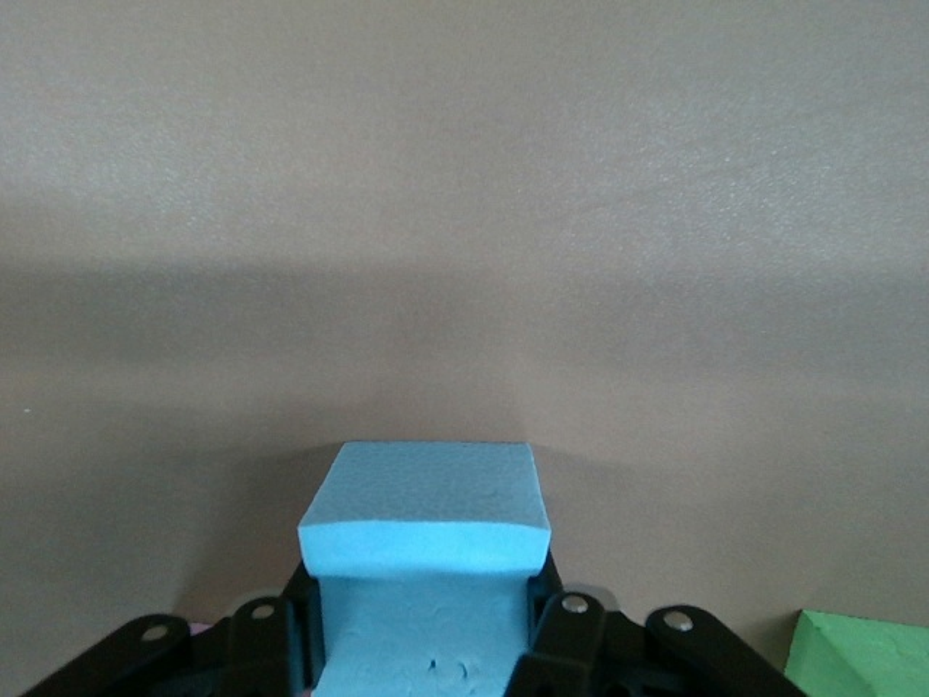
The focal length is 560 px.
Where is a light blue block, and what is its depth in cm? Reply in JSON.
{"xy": [424, 536], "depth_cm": 12.2}
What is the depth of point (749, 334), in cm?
17.4
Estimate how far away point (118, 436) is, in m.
0.18
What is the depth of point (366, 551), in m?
0.12
